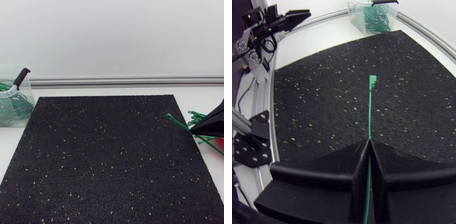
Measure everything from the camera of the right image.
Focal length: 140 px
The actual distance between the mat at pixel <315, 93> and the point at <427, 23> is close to 60 centimeters.
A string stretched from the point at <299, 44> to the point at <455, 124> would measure 72 centimeters.
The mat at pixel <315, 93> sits 41 centimeters from the camera.
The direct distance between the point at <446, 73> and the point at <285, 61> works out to 64 centimeters.
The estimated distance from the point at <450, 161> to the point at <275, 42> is 64 centimeters.
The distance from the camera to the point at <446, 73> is 37 centimeters.
